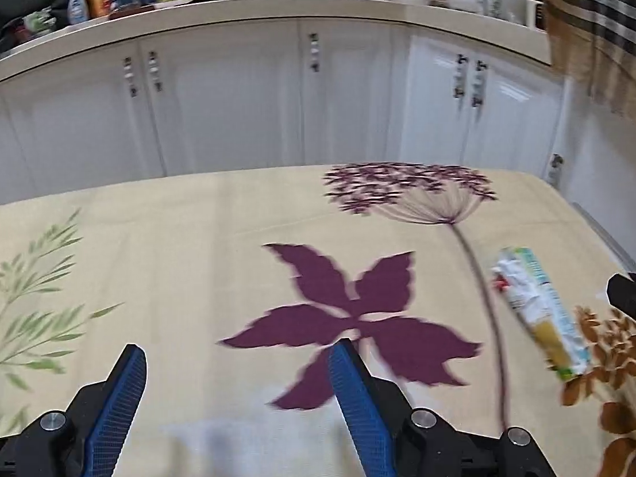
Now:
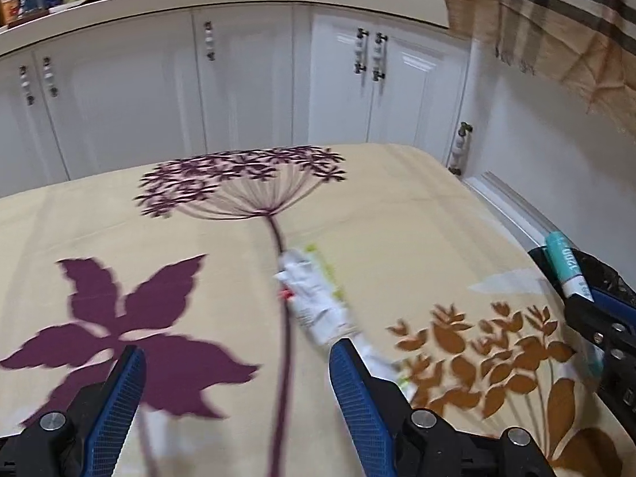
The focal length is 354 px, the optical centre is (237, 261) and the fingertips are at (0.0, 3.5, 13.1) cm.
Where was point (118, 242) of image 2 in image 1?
[323, 233]
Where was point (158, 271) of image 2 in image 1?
[376, 262]
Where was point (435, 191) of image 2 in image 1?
[559, 216]
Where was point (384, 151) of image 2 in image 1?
[515, 177]
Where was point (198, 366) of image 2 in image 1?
[434, 343]
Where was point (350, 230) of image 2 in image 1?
[512, 242]
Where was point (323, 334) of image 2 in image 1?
[532, 315]
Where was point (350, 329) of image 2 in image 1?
[553, 312]
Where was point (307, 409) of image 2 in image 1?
[518, 379]
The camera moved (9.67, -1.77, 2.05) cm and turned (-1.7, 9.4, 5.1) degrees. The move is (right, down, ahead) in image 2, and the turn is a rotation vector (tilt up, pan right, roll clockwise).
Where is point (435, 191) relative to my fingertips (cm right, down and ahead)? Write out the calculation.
Same point in image 1: (559, 216)
Lens distortion: too large to triangulate
Depth by eye ~ 24.3 cm
Right of the camera ~ 15.6 cm
Down from the camera ~ -5.6 cm
Offset = (right, down, depth) - fingertips = (15.6, -5.6, 24.3) - (0.0, 3.5, 13.1) = (15.6, -9.1, 11.2) cm
Between the fingers? no
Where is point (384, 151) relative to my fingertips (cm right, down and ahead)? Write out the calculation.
Same point in image 1: (515, 177)
Lens distortion: too large to triangulate
Depth by eye ~ 29.2 cm
Right of the camera ~ 13.5 cm
Down from the camera ~ -10.1 cm
Offset = (right, down, depth) - fingertips = (13.5, -10.1, 29.2) - (0.0, 3.5, 13.1) = (13.5, -13.6, 16.1) cm
Between the fingers? no
